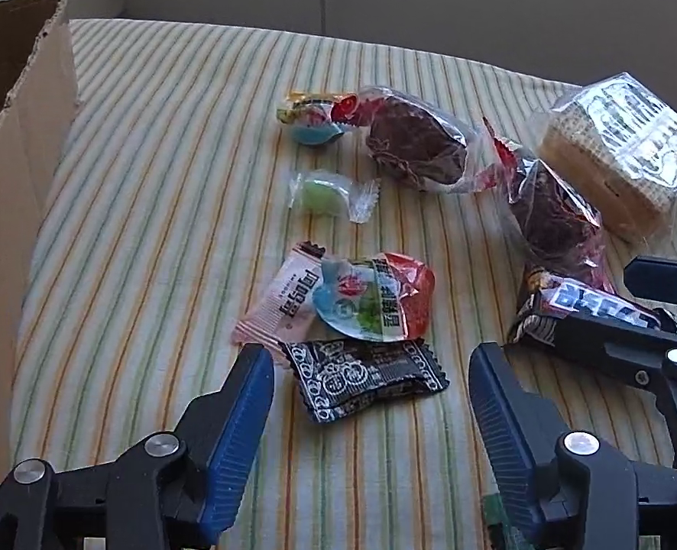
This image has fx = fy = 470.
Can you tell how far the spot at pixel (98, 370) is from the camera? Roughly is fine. roughly 13 centimeters
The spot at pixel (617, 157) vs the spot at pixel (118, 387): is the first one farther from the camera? yes
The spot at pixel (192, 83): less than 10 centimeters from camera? no
